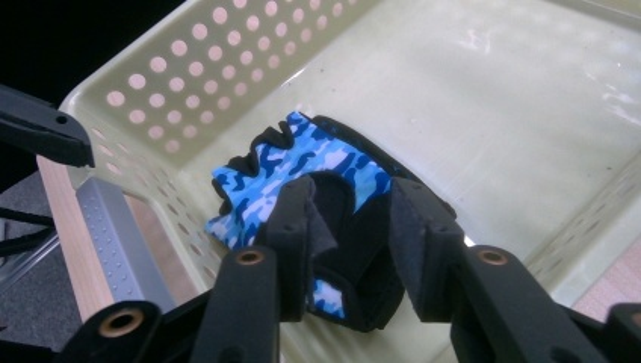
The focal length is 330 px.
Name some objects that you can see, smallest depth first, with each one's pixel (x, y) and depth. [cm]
- gray metal bracket: [130, 269], 11.2 cm
- blue camouflage glove: [356, 282], 13.7 cm
- cream plastic basket: [523, 115], 17.7 cm

